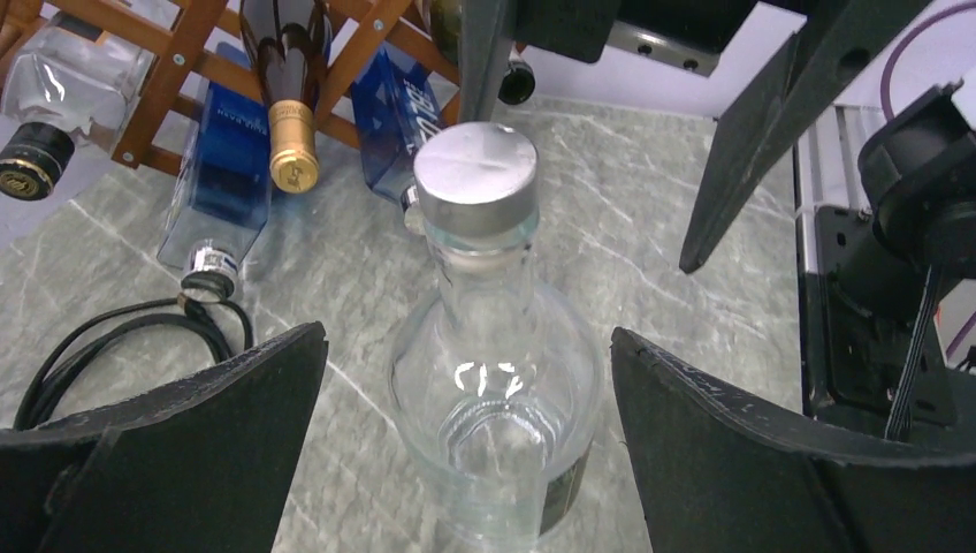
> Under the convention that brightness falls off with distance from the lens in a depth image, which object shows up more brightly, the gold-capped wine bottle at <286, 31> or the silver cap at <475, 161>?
the silver cap
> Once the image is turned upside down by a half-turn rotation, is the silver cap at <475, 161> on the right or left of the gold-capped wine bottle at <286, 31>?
left
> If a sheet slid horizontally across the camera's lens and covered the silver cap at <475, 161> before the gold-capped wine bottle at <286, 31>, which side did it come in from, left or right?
right
